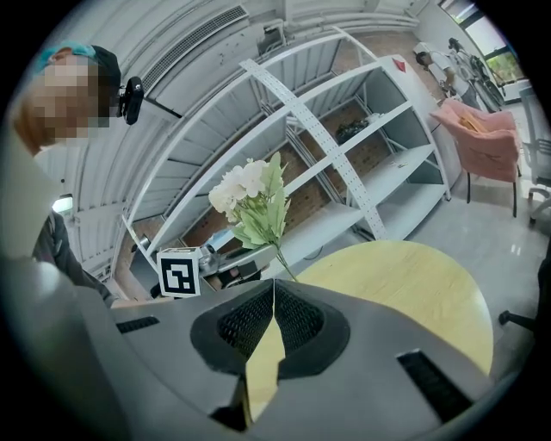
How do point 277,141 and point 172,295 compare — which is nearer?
point 172,295

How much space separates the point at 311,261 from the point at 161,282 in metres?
1.475

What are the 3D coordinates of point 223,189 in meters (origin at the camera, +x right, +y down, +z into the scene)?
(-0.081, -0.044, 0.190)

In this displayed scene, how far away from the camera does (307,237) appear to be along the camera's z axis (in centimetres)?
107.1

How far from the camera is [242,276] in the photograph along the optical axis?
183 millimetres

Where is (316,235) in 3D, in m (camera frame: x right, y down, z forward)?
(0.312, 0.137, 0.978)

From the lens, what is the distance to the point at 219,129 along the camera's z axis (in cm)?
105.8

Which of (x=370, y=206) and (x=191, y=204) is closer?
(x=370, y=206)

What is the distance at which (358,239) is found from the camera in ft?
3.964

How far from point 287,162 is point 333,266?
1254mm

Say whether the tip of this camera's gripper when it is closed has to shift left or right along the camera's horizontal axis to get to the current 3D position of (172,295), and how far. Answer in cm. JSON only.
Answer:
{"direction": "left", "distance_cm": 14.0}

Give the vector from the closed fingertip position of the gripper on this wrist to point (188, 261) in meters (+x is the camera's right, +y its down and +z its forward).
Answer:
(-0.110, 0.006, 0.045)

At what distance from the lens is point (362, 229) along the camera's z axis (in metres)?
1.336

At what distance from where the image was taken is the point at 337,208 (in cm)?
109.5

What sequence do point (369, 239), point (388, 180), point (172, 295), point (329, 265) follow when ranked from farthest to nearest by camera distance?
1. point (369, 239)
2. point (388, 180)
3. point (329, 265)
4. point (172, 295)

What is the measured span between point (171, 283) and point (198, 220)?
68.21 inches

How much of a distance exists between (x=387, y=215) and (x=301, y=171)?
103.5 cm

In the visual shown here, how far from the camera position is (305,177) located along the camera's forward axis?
783 mm

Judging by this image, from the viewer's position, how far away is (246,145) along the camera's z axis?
0.778m

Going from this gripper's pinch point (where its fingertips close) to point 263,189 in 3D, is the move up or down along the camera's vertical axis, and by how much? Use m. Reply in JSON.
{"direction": "up", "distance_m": 0.097}

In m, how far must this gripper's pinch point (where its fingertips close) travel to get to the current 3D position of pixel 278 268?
0.934

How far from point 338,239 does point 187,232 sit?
200.4 centimetres

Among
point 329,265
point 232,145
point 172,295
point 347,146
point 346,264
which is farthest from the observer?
point 232,145

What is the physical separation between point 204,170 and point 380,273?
5.966 ft

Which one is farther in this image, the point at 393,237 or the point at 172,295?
the point at 393,237

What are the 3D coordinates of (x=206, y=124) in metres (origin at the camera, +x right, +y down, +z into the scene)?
(-0.579, -0.775, 0.869)

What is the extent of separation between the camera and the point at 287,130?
1249mm
